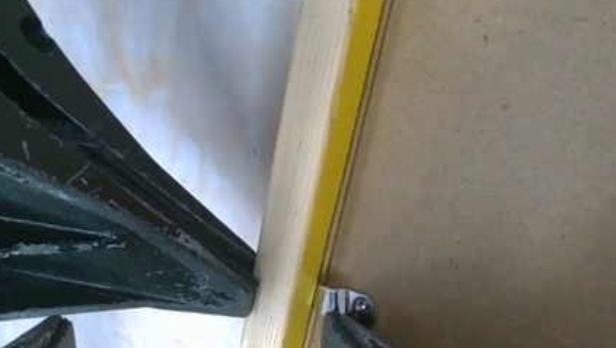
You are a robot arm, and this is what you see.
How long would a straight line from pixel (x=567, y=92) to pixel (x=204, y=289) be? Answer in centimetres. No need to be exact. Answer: approx 9 cm
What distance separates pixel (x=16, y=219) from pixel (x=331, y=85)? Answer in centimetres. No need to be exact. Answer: Just about 8 cm.
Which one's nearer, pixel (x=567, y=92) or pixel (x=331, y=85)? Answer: Pixel (x=567, y=92) is closer to the camera.
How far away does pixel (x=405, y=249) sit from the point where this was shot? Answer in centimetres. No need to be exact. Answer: 13 cm from the camera.
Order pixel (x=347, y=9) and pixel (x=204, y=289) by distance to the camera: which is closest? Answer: Pixel (x=347, y=9), by the look of it.
